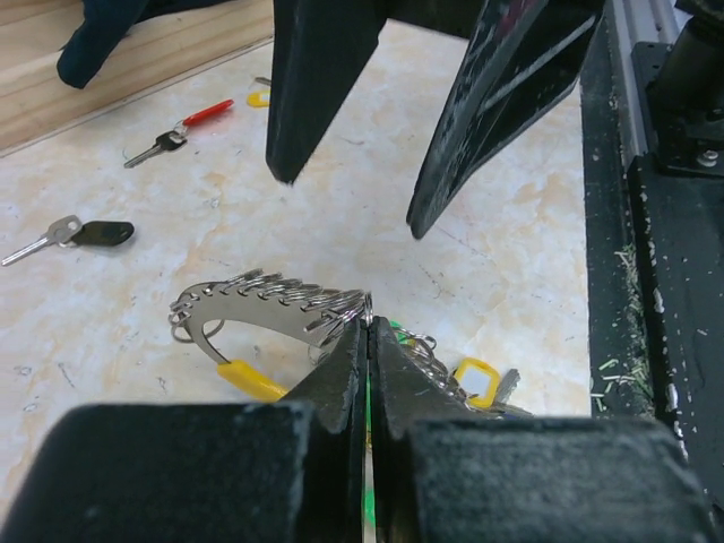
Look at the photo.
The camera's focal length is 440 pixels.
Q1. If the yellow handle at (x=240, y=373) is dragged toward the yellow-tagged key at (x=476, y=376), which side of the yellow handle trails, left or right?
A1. Left

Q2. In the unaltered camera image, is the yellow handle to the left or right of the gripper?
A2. Left

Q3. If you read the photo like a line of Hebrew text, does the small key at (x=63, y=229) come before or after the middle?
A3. After

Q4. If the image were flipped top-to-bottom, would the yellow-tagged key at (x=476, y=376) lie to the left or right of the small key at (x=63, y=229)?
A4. Right

